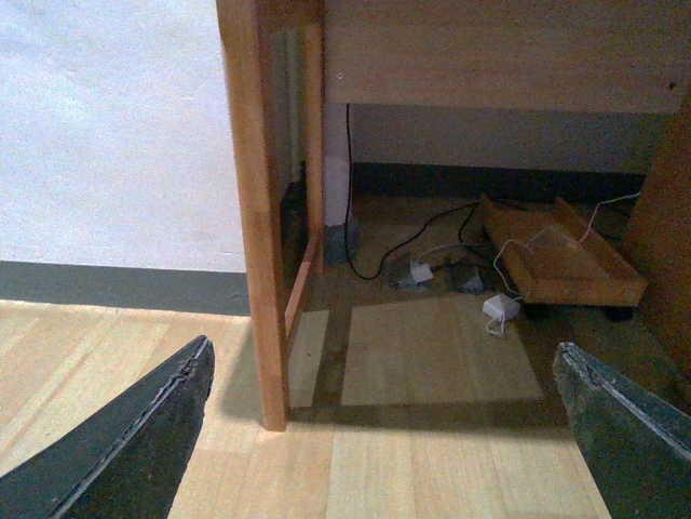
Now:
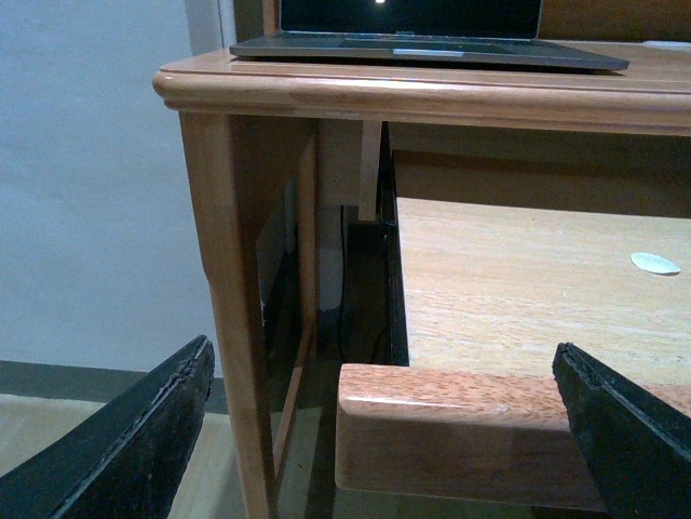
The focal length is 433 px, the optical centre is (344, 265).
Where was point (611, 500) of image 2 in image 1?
on the gripper
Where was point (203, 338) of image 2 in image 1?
on the gripper
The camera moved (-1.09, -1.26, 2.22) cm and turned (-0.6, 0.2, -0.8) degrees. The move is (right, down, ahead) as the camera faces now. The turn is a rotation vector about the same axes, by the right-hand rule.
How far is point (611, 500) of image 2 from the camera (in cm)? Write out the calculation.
In image 1: it moves with the camera, so can't triangulate
Depth ~ 8.4 cm
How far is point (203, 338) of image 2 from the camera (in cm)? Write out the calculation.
In image 1: it moves with the camera, so can't triangulate
Depth ~ 9.8 cm
